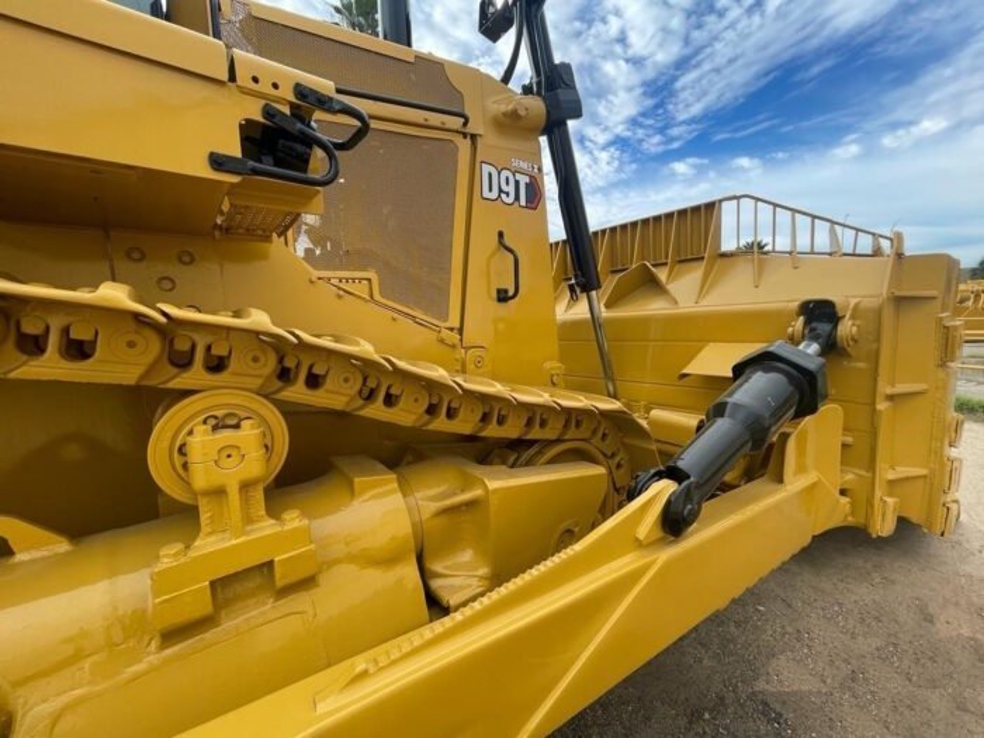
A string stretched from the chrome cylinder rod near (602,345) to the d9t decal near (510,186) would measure 0.92 meters.
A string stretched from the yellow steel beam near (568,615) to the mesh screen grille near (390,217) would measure 1.63 meters.
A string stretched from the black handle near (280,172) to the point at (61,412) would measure 0.99 meters.
